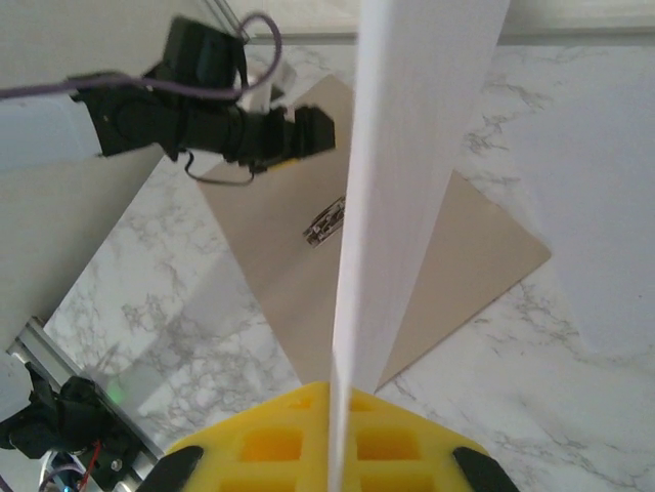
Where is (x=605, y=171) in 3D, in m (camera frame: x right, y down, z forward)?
(0.303, -0.084, 0.434)

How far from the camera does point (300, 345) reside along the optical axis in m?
0.494

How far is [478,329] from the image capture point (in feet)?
1.365

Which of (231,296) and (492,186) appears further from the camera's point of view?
(231,296)

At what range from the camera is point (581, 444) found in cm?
34.1

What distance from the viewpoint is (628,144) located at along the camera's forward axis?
436 mm

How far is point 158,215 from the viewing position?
0.734 meters

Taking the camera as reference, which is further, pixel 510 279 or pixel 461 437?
pixel 510 279

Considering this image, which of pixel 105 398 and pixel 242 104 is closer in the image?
pixel 242 104

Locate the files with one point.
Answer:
[409, 154]

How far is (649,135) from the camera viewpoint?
431 millimetres

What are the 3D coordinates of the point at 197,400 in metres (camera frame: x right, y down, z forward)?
(-0.170, 0.196, 0.522)

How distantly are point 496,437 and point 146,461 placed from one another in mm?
426

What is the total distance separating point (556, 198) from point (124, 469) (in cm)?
62.1

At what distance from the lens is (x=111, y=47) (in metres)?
0.729

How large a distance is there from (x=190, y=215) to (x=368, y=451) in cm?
67.5

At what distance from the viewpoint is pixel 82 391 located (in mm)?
594

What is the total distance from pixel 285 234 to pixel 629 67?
1.566 ft
